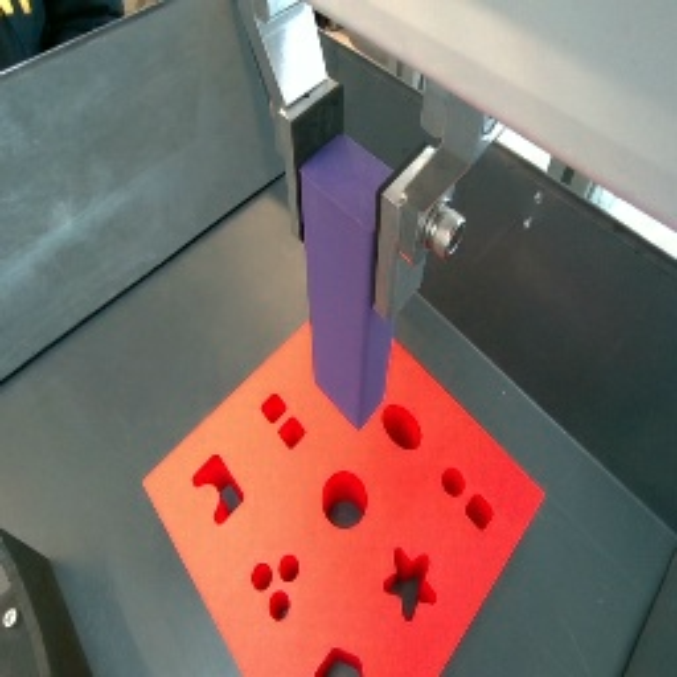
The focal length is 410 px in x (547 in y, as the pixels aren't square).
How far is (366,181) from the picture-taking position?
0.425 feet

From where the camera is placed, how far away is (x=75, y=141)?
1.541ft

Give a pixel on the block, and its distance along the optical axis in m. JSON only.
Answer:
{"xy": [353, 292], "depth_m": 0.143}

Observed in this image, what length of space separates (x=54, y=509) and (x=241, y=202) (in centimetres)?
34.1

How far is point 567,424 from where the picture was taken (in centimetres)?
39.5

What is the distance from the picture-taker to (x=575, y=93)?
0.199 ft

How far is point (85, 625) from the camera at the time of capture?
0.330 metres

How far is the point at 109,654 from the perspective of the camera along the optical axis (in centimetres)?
32.1

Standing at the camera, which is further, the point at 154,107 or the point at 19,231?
the point at 154,107

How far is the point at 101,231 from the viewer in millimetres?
480

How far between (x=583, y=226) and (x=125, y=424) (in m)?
0.438

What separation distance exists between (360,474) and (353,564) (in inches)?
2.08

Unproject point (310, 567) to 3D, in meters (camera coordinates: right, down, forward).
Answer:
(-0.015, 0.125, 0.300)

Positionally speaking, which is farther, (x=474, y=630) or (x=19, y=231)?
(x=19, y=231)

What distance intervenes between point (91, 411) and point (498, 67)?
455 millimetres

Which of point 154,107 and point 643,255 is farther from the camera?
point 154,107

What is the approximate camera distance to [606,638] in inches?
12.52

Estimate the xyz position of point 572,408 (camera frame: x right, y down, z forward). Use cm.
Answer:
(22.8, 5.0, 38.7)
